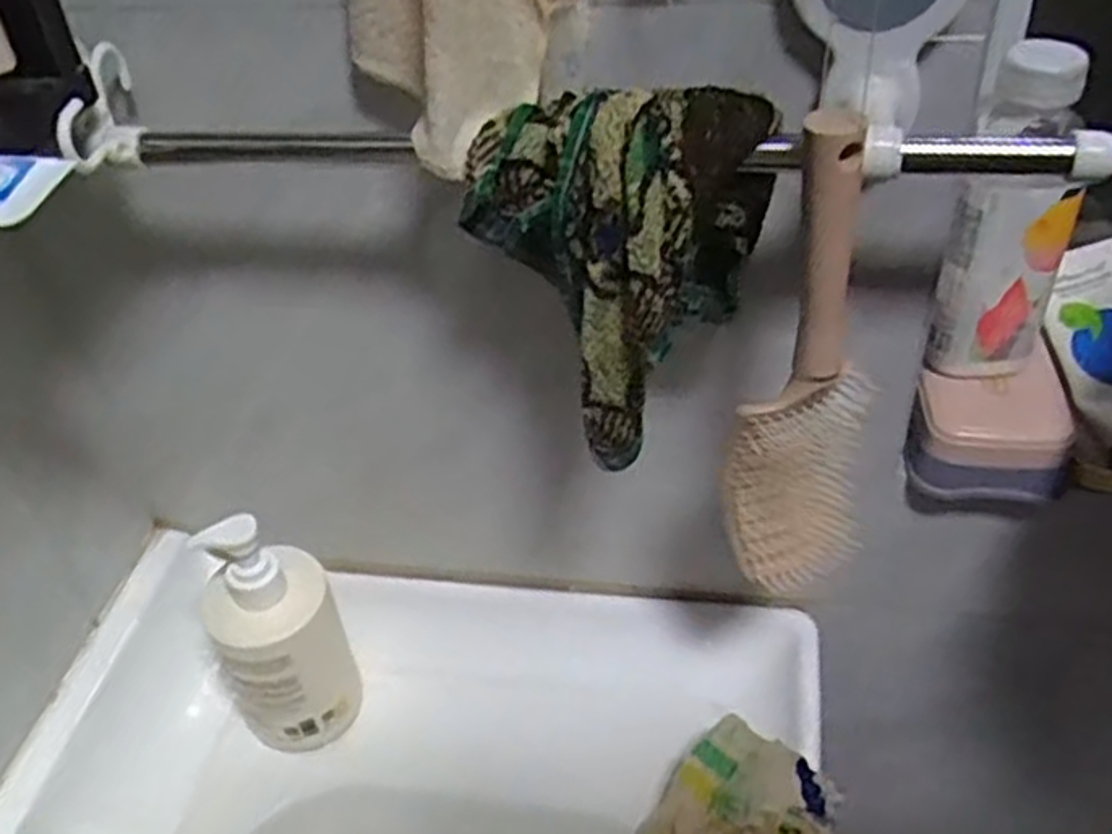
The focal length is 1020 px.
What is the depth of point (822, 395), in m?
0.45
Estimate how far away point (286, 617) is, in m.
0.60
